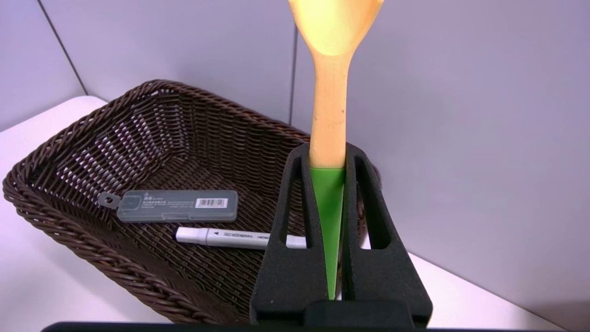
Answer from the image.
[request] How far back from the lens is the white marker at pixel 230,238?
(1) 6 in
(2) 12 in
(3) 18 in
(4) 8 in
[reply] (2) 12 in
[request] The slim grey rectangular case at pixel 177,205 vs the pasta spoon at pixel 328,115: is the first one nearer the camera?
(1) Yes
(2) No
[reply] (2) No
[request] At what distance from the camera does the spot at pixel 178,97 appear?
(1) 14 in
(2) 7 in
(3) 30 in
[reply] (1) 14 in
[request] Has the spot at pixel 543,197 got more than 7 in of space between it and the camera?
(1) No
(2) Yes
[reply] (2) Yes
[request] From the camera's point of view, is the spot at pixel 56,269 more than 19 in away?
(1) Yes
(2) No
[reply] (2) No
